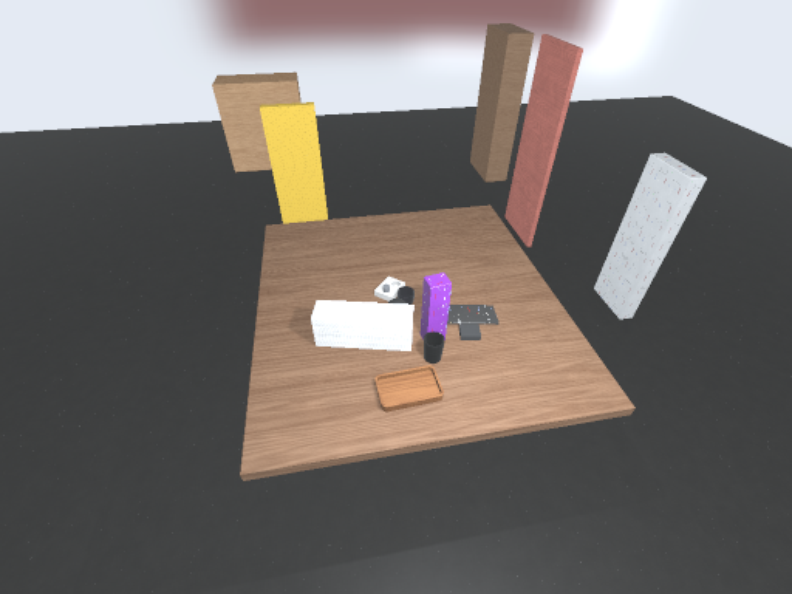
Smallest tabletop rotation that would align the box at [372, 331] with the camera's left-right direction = 4 degrees
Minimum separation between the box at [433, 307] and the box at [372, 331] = 0.020 m
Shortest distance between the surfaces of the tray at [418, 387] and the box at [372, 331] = 0.063 m
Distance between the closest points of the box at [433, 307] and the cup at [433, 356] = 0.012 m
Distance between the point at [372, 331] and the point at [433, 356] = 0.154 m
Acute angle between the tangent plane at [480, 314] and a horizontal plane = 9 degrees
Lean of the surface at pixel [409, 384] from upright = 90 degrees
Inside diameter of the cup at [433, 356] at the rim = 0.043 m
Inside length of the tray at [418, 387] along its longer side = 0.128 m
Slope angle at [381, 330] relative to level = 89 degrees
